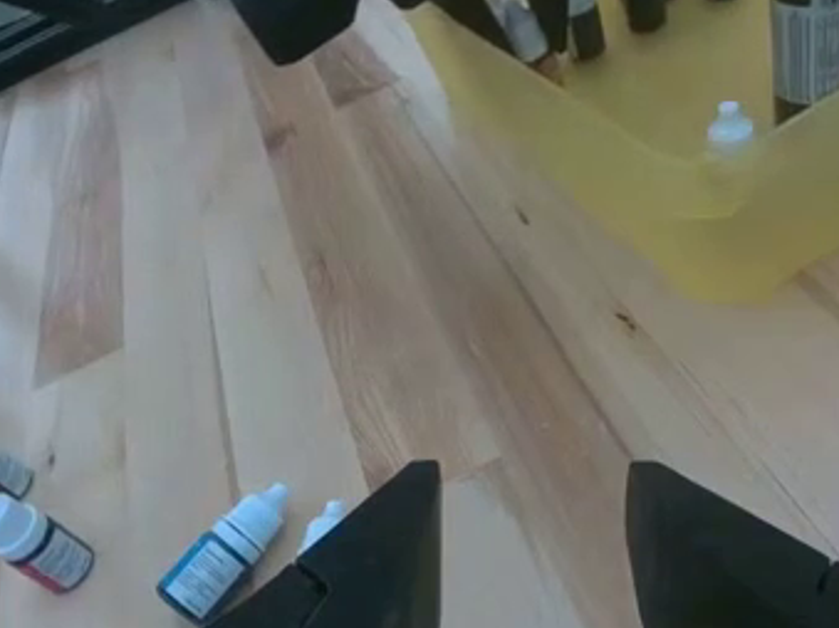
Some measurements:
To be in line with the tray at pixel (751, 199), the fingertips should slide 71 mm right.
The end-effector-frame vertical offset from the gripper line to the tray at pixel (751, 199) comes out to 17 mm up.
